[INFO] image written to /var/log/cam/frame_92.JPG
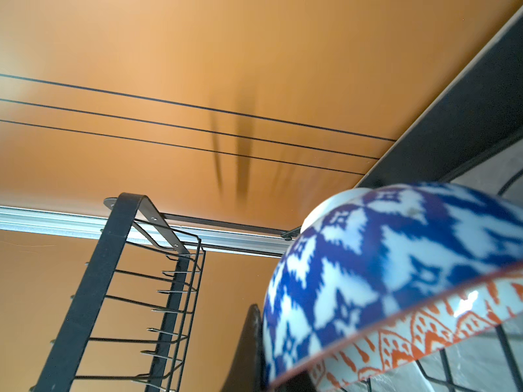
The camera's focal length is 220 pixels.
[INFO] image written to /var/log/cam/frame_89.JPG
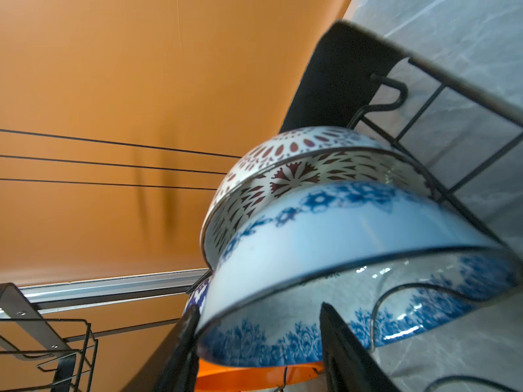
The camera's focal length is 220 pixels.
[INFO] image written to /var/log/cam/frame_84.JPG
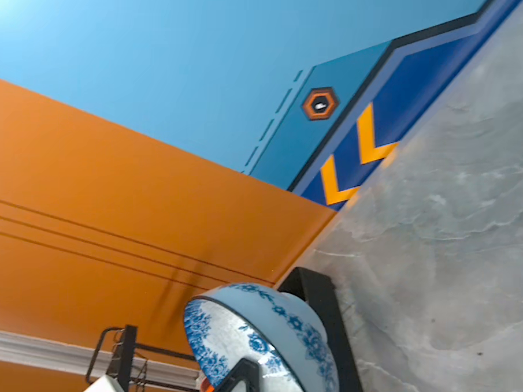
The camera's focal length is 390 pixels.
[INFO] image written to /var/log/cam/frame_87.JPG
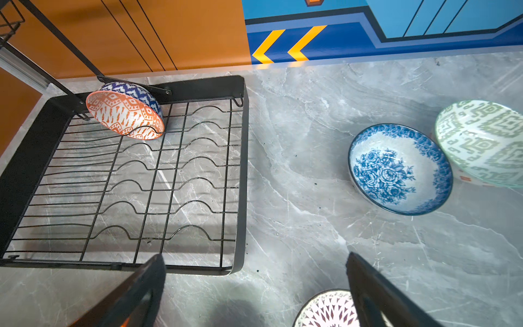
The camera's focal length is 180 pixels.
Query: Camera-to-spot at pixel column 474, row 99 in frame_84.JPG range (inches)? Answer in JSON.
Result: {"estimate_in": 17.4}
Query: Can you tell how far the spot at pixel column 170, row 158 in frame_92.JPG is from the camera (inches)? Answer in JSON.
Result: {"estimate_in": 13.2}
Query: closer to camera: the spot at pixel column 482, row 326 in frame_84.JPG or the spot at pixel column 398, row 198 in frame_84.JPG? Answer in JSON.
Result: {"estimate": "spot at pixel column 482, row 326 in frame_84.JPG"}
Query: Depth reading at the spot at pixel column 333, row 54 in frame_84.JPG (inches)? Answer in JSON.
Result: {"estimate_in": 18.9}
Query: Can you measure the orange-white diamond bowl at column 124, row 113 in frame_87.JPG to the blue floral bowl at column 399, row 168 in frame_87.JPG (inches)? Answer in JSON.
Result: {"estimate_in": 18.5}
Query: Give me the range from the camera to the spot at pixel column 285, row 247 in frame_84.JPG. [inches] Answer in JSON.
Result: {"estimate_in": 27.1}
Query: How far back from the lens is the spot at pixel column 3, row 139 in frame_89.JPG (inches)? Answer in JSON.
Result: {"estimate_in": 8.9}
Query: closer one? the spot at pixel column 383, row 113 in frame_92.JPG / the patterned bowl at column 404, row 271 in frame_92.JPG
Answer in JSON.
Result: {"estimate": "patterned bowl at column 404, row 271 in frame_92.JPG"}
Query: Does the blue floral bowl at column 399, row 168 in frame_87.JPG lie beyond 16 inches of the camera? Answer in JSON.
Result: {"estimate": false}
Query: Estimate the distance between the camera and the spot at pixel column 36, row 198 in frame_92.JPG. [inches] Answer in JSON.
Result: {"estimate_in": 19.9}
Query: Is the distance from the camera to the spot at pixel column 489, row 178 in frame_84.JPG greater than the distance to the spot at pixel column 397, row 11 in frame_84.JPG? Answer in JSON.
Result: {"estimate": false}
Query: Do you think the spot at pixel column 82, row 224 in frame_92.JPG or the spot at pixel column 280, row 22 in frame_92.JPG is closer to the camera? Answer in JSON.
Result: {"estimate": "spot at pixel column 280, row 22 in frame_92.JPG"}
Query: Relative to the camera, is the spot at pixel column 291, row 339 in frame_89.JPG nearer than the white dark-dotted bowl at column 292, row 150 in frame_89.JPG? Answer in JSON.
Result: {"estimate": false}
